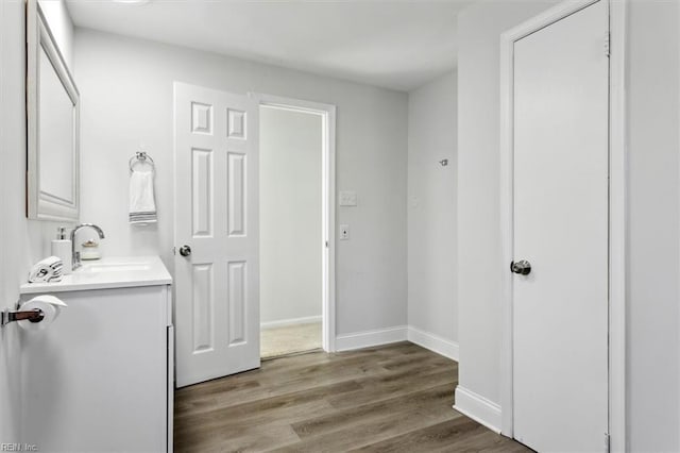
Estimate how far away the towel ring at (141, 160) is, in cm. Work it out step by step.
Opposite edges: (128, 163), (154, 163)
Physical size ≈ 17.6 cm
Size in the image = 154 - 128 = 26 px
Focal length ≈ 390 px
Distance from the camera = focal length × physical size / size in the image = 390 × 17.6 / 26 = 264.0 cm
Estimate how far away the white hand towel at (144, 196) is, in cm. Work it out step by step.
Opposite edges: (140, 170), (143, 223)
Physical size ≈ 34.6 cm
Size in the image = √((143 - 140)² + (223 - 170)²) = 53 px
Distance from the camera = focal length × physical size / size in the image = 390 × 34.6 / 53 = 254.6 cm
